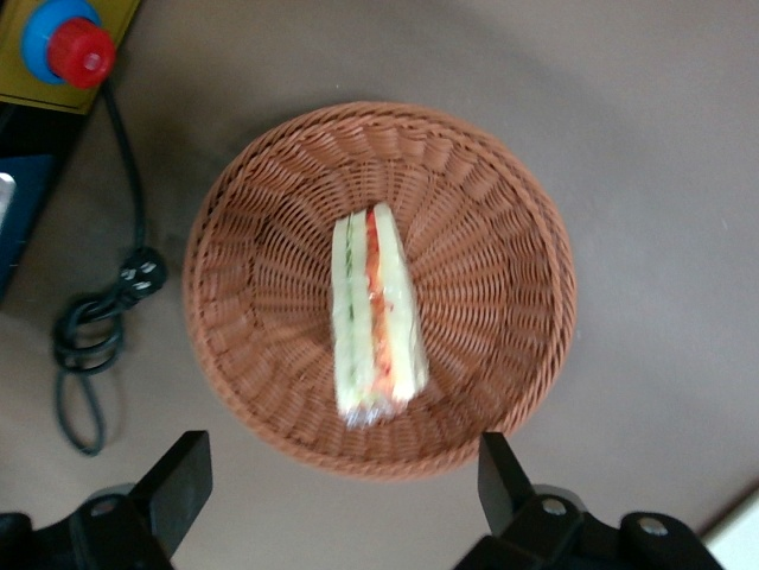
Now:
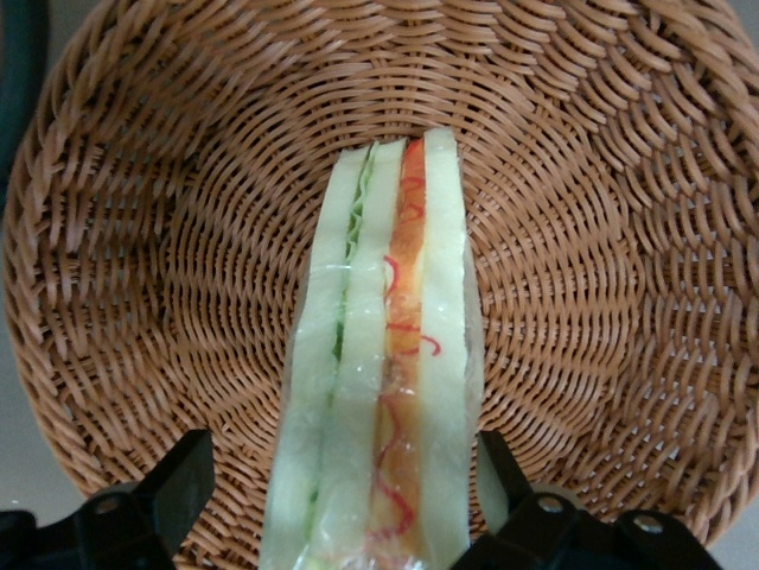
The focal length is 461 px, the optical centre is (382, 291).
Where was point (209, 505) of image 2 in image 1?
[302, 422]
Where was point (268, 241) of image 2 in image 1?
[306, 272]
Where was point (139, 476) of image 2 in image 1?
[263, 410]
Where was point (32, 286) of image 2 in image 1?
[199, 318]
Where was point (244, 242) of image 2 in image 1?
[294, 276]
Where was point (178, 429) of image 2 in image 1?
[275, 383]
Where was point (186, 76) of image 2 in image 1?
[253, 201]
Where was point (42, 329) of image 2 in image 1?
[206, 339]
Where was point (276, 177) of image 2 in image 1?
[305, 239]
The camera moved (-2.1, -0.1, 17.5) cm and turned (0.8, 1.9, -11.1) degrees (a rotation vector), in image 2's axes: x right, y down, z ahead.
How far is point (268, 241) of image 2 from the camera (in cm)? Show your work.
Match in image 1: (306, 272)
Lens distortion: small
Without the rotation = (306, 272) rotated by (-0.8, -1.9, 11.1) degrees = (295, 262)
Parallax in x = 295 − 268 = 27 px
Pixels from centre = 295 − 382 = -87 px
Depth = (focal length × move right − pixels from centre × move ahead) ÷ parallax = (461 × (-2.1) − (-87) × 17.5) ÷ 27 = (-968.1 − (-1522.5)) ÷ 27 = 554.4 ÷ 27 = 20.5 cm
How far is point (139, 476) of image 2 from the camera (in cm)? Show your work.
Match in image 1: (263, 410)
Lens distortion: small
Without the rotation = (263, 410) rotated by (-0.8, -1.9, 11.1) degrees = (225, 391)
Parallax in x = 225 − 139 = 86 px
Pixels from centre = 225 − 382 = -157 px
Depth = (focal length × move right − pixels from centre × move ahead) ÷ parallax = (461 × (-2.1) − (-157) × 17.5) ÷ 86 = (-968.1 − (-2747.5)) ÷ 86 = 1779.4 ÷ 86 = 20.7 cm
